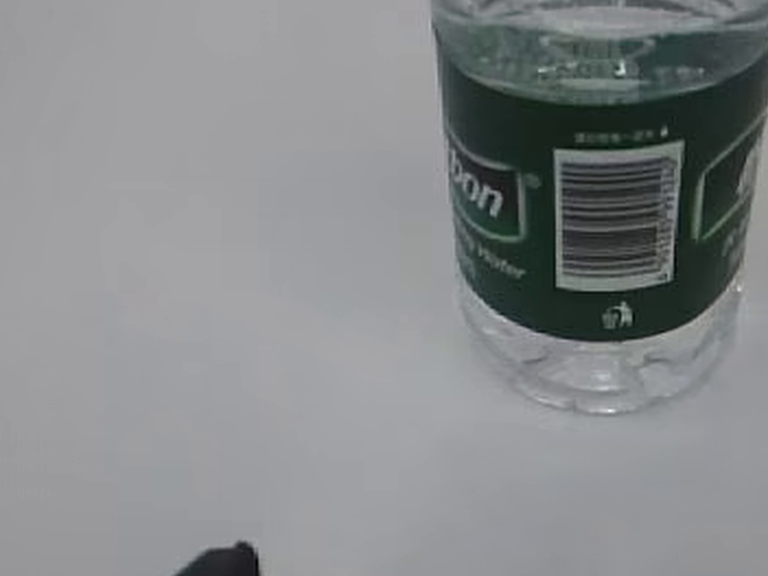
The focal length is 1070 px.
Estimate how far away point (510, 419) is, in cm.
22.4
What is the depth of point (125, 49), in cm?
32.8
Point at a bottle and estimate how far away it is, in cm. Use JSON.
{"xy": [604, 134], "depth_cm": 17.0}
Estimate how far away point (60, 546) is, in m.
0.20
